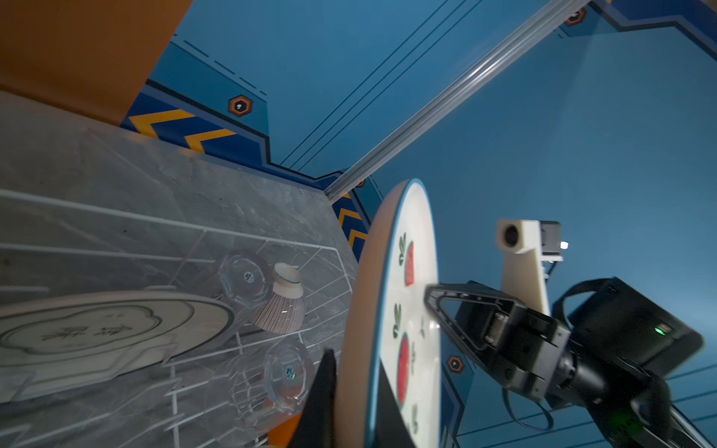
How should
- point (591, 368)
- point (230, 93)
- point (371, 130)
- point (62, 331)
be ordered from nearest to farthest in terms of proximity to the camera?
point (62, 331), point (591, 368), point (230, 93), point (371, 130)

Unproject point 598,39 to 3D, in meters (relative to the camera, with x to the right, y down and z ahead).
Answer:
(0.585, -0.394, 0.588)

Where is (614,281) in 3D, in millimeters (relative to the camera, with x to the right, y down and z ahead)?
(250, 55, 236)

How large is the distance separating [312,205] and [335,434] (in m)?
0.677

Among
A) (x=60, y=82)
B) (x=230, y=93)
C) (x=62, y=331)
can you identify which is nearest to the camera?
(x=62, y=331)

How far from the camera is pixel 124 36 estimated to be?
0.311 m

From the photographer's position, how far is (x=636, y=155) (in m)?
0.542

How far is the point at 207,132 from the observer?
18.95 inches

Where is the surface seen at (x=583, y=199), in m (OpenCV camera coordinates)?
(0.545, -0.044, 0.581)

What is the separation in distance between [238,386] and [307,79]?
19.25 inches

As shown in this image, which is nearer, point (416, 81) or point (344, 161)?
point (416, 81)

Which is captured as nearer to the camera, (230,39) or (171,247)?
(171,247)

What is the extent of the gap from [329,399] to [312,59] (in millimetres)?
508

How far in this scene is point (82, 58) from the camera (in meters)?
0.310

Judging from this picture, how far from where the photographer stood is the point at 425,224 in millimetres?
192

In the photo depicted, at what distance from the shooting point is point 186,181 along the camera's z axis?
0.421 meters

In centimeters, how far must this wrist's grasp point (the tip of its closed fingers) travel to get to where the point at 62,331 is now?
19.1

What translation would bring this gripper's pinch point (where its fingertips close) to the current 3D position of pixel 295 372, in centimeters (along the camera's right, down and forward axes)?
(-5.6, 10.1, 17.3)

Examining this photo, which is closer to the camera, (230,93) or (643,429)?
(643,429)

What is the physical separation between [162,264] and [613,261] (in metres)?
0.852

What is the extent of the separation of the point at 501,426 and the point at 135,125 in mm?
996

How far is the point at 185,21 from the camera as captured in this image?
32.7cm

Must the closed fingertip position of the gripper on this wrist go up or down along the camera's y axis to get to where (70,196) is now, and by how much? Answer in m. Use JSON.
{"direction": "up", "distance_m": 0.076}

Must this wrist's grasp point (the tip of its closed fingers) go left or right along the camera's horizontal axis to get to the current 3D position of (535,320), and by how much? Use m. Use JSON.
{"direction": "right", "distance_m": 0.158}

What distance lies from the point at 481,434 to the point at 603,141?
73.9 cm

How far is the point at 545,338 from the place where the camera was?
0.666 feet

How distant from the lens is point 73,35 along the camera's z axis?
29.0cm
